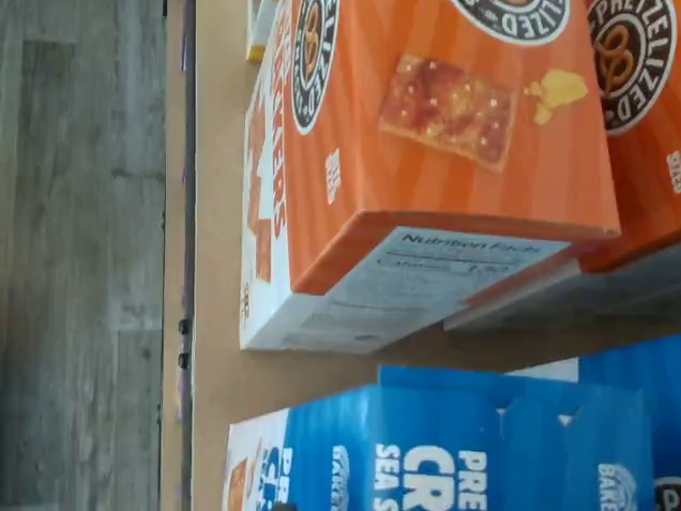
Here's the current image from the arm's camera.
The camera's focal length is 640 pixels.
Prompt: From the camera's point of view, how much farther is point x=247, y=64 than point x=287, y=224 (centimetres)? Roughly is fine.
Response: Around 17 cm deeper.

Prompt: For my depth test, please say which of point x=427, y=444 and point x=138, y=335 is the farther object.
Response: Point x=138, y=335.

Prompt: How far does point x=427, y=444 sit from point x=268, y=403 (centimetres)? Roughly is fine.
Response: Somewhere around 22 cm.

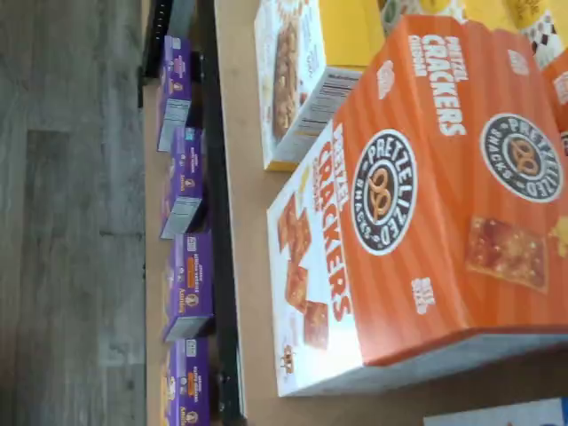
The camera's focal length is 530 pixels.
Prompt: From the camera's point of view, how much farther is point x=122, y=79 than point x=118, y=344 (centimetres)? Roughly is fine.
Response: Around 24 cm deeper.

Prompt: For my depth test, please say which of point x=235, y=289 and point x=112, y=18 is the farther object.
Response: Point x=112, y=18.

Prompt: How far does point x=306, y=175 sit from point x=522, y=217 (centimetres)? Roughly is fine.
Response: Somewhere around 15 cm.

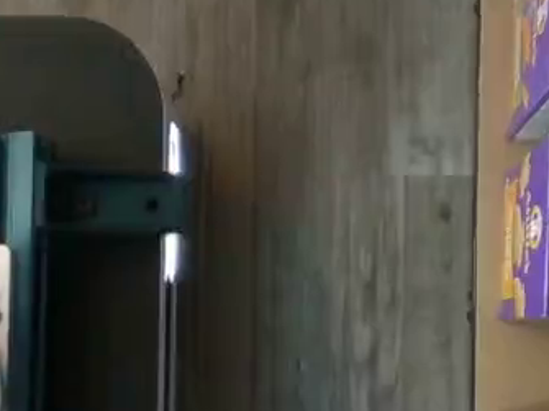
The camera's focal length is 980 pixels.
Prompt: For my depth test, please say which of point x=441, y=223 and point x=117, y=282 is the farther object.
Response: Point x=441, y=223.

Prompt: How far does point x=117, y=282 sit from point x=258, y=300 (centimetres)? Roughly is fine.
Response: Somewhere around 34 cm.

